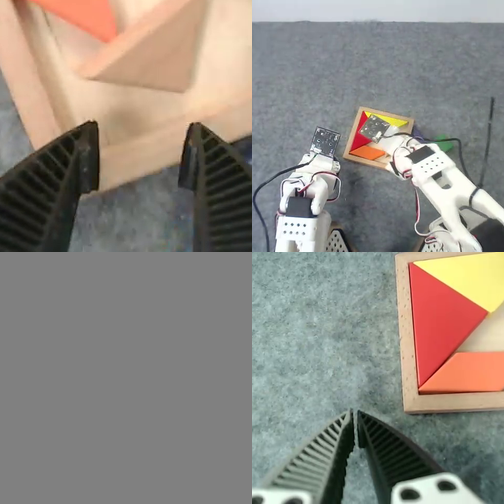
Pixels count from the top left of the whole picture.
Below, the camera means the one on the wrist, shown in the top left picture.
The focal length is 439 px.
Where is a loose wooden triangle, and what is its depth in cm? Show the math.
Position in the image: (152, 43)
Endpoints: (139, 18), (190, 84)
Size in pixels = √((190 - 139)² + (84 - 18)²) = 83 px
True size ≈ 2.5 cm
Distance = focal length · true size / size in pixels = 439 · 2.5 / 83 = 13.2 cm
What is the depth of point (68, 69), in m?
0.13
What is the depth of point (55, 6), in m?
0.12
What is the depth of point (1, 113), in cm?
13.1
